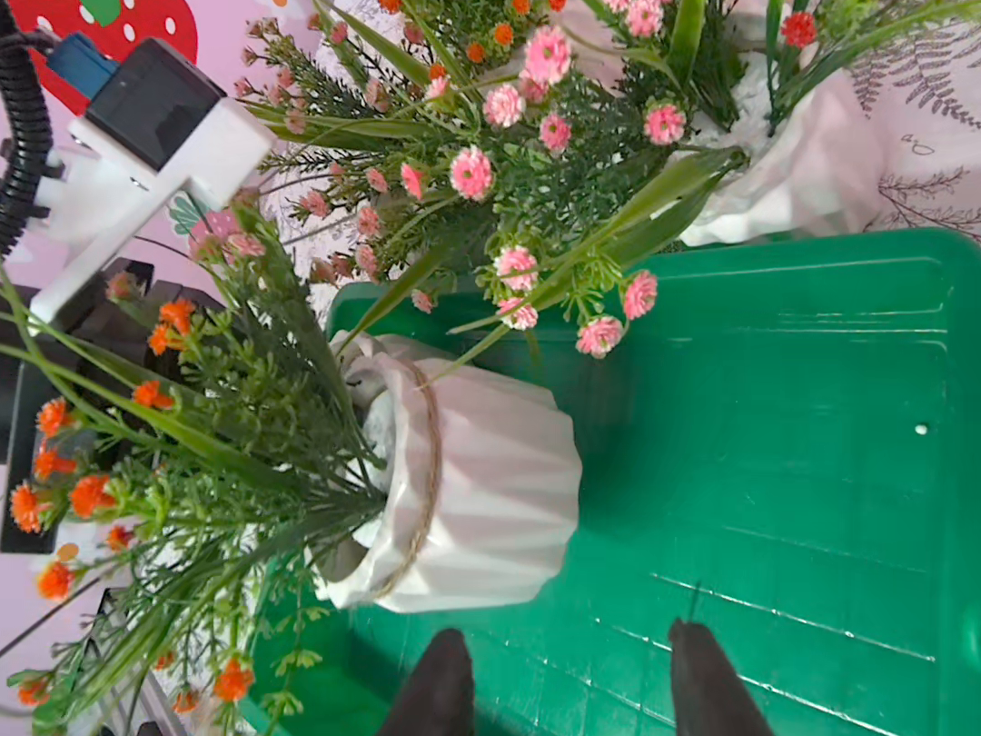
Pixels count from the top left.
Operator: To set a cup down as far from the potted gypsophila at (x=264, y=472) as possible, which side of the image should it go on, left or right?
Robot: Right.
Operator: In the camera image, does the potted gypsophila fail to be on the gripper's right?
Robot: Yes.
